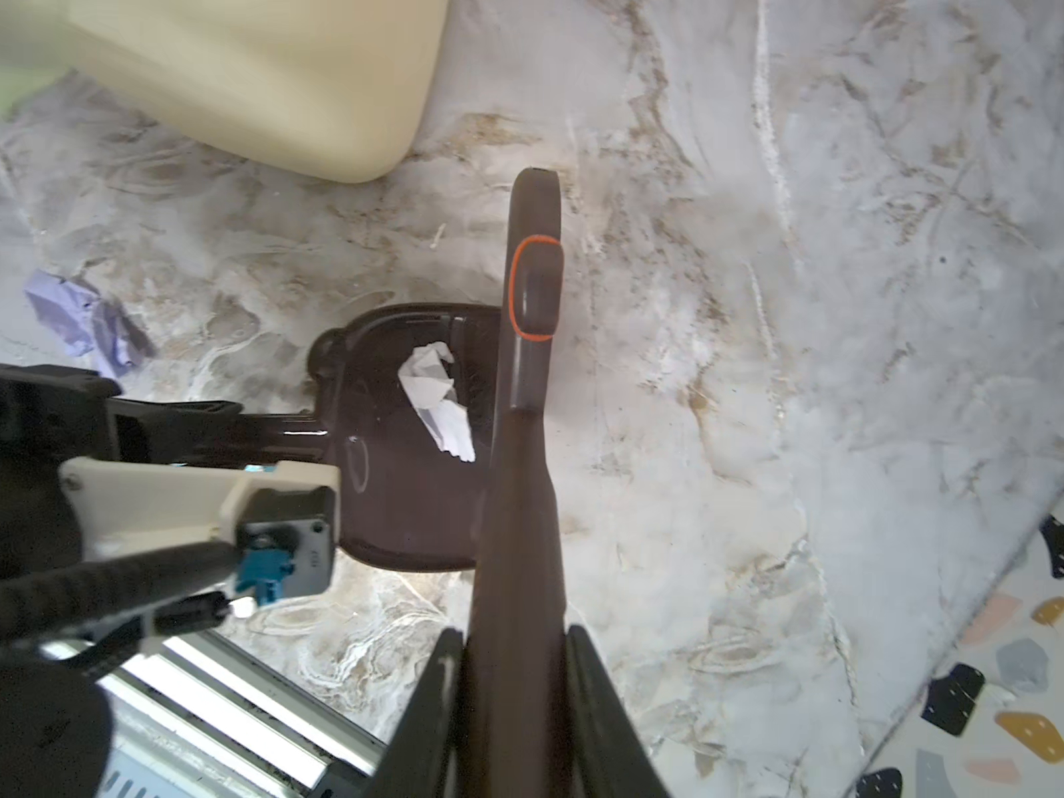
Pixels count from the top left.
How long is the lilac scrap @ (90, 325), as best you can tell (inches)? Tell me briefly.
At full length, the lilac scrap @ (90, 325) measures close to 3.4 in.
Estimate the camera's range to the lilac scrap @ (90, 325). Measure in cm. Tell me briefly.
Looking through the camera, the lilac scrap @ (90, 325) is about 28.4 cm away.
